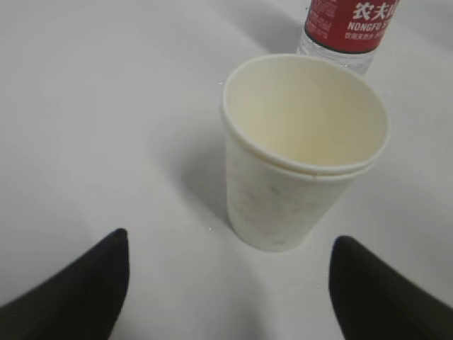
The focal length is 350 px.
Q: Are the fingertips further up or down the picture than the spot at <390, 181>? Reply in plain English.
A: The fingertips are further down in the picture.
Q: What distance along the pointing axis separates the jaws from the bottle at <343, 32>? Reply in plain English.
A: Depth-wise, along the approach, the bottle at <343, 32> lies in front of the fingers by 18.5 cm.
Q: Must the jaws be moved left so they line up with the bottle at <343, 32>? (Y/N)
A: N
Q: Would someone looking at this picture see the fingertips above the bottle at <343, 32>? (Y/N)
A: N.
